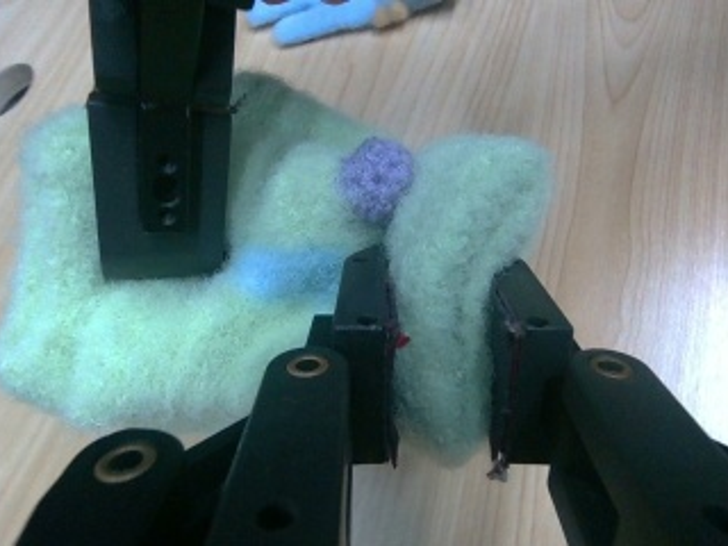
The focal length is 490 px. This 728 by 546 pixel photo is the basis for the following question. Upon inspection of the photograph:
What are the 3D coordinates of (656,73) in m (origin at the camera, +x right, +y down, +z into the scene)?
(0.121, -0.082, 0.197)

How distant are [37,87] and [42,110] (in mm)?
26

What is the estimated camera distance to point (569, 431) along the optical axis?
0.073 m

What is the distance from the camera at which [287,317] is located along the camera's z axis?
10.2 centimetres

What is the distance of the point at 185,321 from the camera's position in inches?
4.00

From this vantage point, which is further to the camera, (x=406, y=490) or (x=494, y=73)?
(x=494, y=73)

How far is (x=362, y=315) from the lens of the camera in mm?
77

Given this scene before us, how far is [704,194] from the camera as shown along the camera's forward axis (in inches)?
6.79

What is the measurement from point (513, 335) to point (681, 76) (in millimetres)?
183

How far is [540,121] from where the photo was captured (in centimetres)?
20.5

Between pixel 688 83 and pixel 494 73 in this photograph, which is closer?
pixel 688 83

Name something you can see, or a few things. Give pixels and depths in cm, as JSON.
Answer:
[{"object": "pale green fuzzy cloth", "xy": [185, 299], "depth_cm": 10.3}]

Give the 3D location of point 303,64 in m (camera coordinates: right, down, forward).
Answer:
(-0.032, -0.111, 0.263)

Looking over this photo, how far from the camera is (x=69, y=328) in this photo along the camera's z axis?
0.095 metres

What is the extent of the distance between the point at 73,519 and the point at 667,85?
0.232 m

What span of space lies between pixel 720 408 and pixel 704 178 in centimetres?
8.3

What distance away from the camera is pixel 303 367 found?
72 mm

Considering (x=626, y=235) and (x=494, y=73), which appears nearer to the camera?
(x=626, y=235)
